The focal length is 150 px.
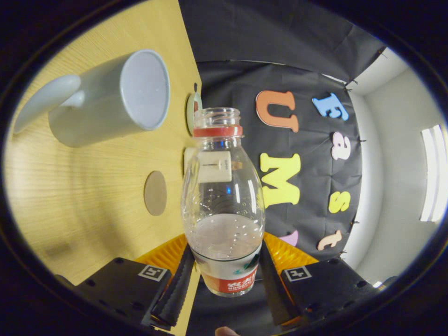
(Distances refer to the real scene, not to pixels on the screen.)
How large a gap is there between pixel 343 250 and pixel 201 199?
5.755ft

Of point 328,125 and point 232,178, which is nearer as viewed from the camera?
point 232,178

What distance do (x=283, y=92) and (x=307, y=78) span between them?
1.156ft

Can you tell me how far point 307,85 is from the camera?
899 millimetres

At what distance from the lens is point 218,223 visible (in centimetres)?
9.0

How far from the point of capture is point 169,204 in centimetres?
42.5

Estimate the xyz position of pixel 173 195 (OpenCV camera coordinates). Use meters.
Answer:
(-0.161, 0.100, 0.459)

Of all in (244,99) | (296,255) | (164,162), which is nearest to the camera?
(296,255)

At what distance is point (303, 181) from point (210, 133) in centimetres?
95.9

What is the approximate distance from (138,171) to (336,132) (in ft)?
4.19

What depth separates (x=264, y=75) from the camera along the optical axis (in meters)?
0.85

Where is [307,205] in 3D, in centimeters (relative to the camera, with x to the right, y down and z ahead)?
(55.9, 28.1, 89.2)

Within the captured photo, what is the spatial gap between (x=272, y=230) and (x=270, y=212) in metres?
0.14

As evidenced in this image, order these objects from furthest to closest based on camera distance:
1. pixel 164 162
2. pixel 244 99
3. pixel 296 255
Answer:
pixel 244 99, pixel 164 162, pixel 296 255

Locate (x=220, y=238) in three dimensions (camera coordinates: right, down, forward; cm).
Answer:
(-0.2, 5.3, 9.0)

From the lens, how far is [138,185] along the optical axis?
11.40 inches

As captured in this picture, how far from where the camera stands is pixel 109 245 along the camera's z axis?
16.5 centimetres

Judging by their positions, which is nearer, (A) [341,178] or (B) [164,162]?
(B) [164,162]

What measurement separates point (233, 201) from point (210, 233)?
30 millimetres

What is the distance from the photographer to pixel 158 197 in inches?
14.41

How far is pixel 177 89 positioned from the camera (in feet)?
1.62

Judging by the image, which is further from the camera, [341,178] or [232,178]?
[341,178]

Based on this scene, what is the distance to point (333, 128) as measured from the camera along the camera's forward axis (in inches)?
36.70
